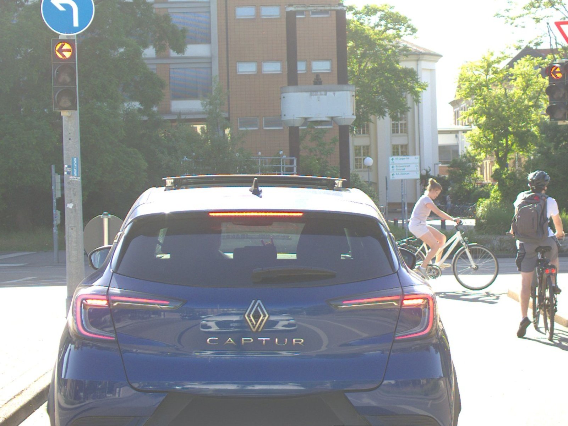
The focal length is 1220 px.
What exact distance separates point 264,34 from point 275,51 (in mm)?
1296

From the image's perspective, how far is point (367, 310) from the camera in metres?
4.93

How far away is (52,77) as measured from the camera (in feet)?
175

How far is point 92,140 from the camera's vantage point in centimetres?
5262

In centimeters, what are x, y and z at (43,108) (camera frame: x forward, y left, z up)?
(5259, 1036, 447)

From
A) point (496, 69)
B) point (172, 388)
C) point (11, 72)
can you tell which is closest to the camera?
point (172, 388)

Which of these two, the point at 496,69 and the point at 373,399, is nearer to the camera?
the point at 373,399

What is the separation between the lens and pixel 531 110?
75.4 metres

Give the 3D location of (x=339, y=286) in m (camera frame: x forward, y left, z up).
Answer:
(4.94, -0.23, -0.30)

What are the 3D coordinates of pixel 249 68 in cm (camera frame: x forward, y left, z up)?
(7959, 225, 938)

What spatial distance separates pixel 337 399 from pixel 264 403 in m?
0.29

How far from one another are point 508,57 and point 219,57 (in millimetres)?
18978

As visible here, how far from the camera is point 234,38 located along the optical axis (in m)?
79.4

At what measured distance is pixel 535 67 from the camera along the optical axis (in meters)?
72.5

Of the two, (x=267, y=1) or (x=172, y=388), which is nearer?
(x=172, y=388)

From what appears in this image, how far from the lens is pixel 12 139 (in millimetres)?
50975

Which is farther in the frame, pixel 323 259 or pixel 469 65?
pixel 469 65

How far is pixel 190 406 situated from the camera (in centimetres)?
489

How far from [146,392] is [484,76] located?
7546 cm

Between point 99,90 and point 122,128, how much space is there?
2041 mm

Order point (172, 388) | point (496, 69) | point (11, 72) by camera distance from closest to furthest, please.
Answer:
point (172, 388), point (11, 72), point (496, 69)

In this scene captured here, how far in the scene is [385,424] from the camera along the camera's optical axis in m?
4.91

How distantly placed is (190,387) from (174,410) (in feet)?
0.46
